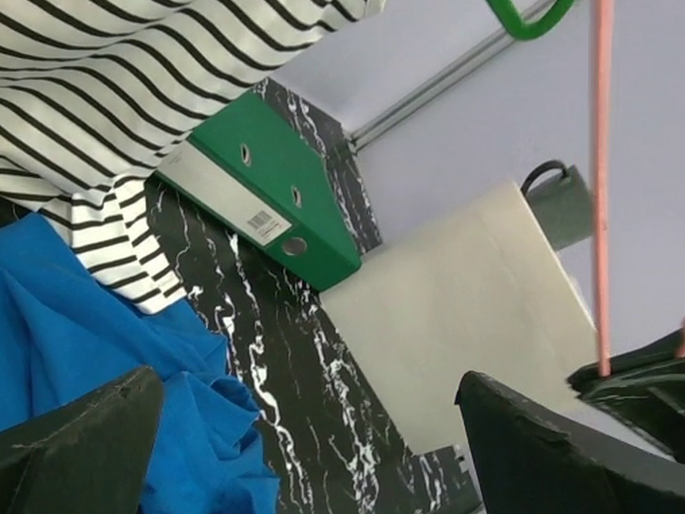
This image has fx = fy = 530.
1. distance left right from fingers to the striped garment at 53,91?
Maybe 18.3 cm to the left.
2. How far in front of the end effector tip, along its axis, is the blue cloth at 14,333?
Around 12.5 cm forward.
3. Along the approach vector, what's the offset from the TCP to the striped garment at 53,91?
26.2 cm along the approach axis.
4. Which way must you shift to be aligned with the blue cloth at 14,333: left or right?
Confirmed: left.
